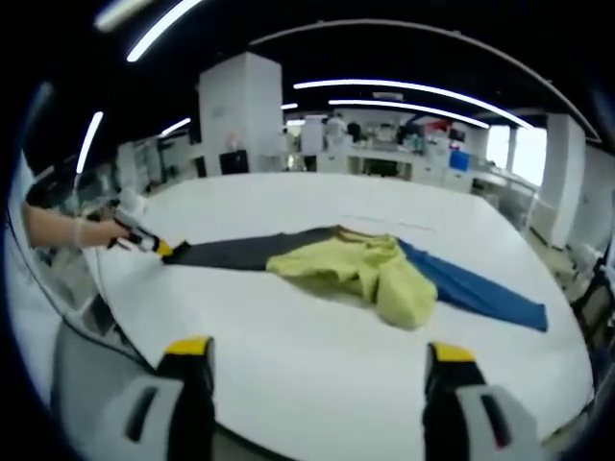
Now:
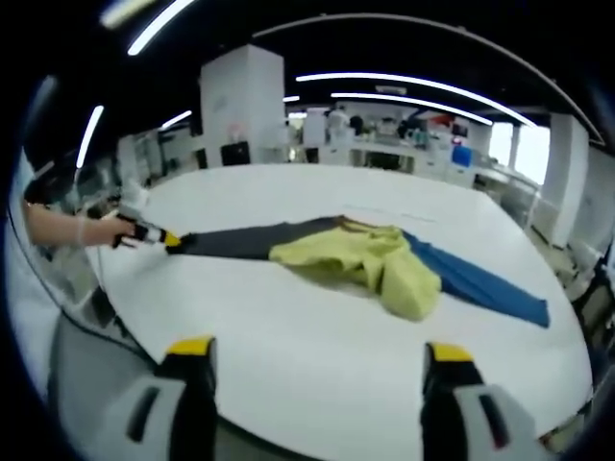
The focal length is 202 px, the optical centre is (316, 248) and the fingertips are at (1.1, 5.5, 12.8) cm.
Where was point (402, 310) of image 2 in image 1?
[397, 320]
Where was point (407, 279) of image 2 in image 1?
[403, 289]
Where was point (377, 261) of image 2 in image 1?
[372, 272]
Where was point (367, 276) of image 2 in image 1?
[363, 287]
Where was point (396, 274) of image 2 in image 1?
[391, 284]
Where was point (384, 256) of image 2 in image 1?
[379, 267]
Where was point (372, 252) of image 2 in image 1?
[367, 262]
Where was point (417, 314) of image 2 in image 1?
[413, 323]
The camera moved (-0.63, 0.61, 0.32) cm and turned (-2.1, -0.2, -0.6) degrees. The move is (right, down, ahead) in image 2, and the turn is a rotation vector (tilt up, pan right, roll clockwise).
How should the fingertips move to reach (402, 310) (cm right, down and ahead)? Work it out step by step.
In image 1: (397, 320)
Lens distortion: small
With the camera's turn undone = (397, 320) rotated by (2.1, 0.2, 0.6) degrees = (396, 313)
Disparity in x = 396 - 402 = -6 px, too small to triangulate
Depth by eye: about 25.7 cm
Right of the camera: about 12.1 cm
Down from the camera: about 8.8 cm
From the fingertips = (right, down, depth) - fingertips = (12.1, 8.8, 25.7) - (1.1, 5.5, 12.8) = (11.0, 3.3, 12.9) cm
Between the fingers? no
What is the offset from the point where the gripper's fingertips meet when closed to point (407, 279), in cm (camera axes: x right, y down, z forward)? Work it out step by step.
In image 1: (403, 289)
Lens distortion: small
With the camera's turn undone = (403, 289) rotated by (2.1, 0.2, 0.6) degrees = (403, 282)
Disparity in x = 403 - 407 = -4 px, too small to triangulate
Depth by eye: about 27.2 cm
Right of the camera: about 13.4 cm
Down from the camera: about 4.6 cm
From the fingertips = (right, down, depth) - fingertips = (13.4, 4.6, 27.2) - (1.1, 5.5, 12.8) = (12.3, -0.9, 14.4) cm
Between the fingers? no
